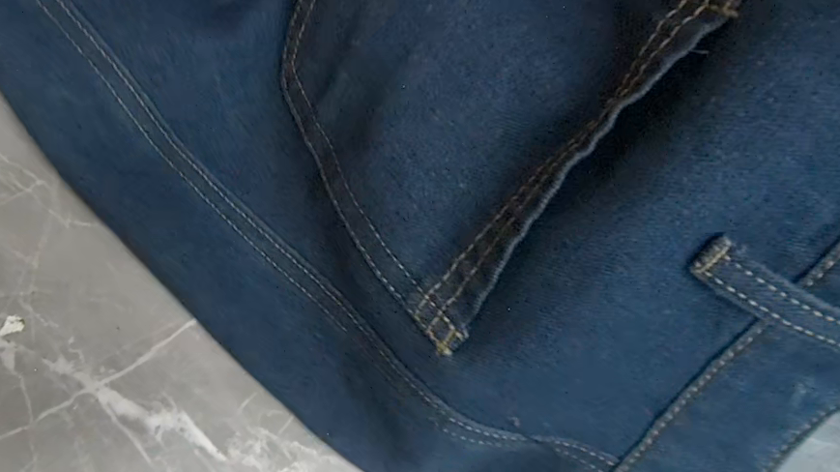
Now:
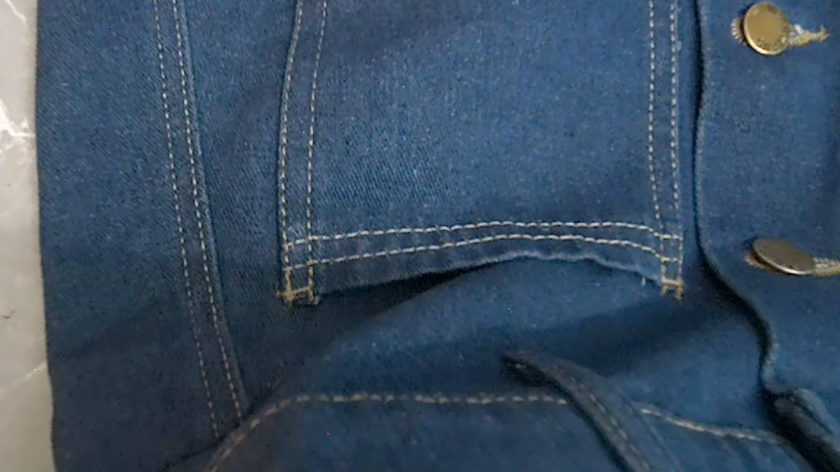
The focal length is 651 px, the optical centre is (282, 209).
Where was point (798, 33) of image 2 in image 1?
hidden
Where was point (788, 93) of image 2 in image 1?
hidden
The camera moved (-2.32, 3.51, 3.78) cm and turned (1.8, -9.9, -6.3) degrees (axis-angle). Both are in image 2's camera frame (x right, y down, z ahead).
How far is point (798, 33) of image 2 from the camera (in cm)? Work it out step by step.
In image 1: hidden, so can't triangulate
Depth by eye ≈ 21.6 cm
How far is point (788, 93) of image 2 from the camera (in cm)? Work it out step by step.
In image 1: hidden, so can't triangulate
Depth by eye ≈ 20.9 cm
